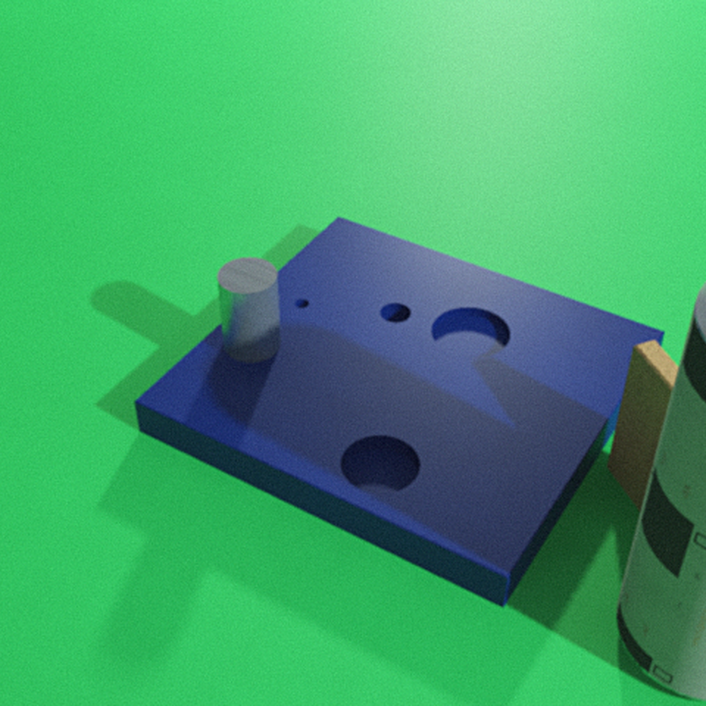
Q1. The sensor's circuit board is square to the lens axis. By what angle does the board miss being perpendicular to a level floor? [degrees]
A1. 41°

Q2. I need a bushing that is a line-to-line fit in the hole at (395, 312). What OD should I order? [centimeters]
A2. 1.3 cm

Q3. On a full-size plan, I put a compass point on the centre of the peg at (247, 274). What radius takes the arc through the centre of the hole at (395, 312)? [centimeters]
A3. 6.0 cm

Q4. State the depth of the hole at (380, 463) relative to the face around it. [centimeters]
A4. 0.7 cm

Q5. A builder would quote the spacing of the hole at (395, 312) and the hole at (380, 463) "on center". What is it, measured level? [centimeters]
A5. 8.4 cm

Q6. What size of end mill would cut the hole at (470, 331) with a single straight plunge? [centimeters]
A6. 3.1 cm

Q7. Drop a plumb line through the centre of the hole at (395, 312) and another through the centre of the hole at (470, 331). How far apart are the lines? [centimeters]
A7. 3.2 cm

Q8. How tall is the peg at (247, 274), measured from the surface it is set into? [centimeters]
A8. 3.4 cm

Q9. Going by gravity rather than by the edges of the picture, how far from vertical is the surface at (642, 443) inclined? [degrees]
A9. 0°

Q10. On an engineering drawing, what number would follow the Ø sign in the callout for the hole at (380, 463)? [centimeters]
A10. 2.8 cm

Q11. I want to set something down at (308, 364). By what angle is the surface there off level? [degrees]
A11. 0°

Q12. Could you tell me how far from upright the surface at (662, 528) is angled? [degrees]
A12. 0°

